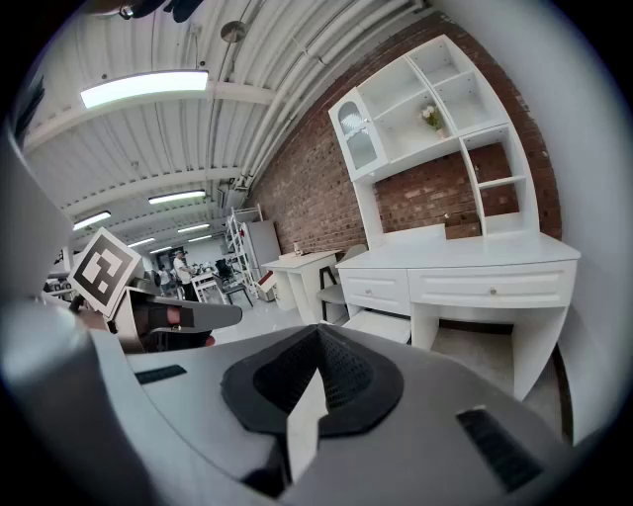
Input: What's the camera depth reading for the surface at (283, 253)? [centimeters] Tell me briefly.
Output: Estimated at 288 cm.
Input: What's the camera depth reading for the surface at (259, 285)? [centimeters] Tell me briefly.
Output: Estimated at 197 cm.
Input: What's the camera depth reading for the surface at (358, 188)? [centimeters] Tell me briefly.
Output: Estimated at 102 cm.
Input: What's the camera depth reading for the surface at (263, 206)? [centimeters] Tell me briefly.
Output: Estimated at 312 cm.
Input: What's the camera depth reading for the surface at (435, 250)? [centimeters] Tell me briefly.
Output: Estimated at 60 cm.
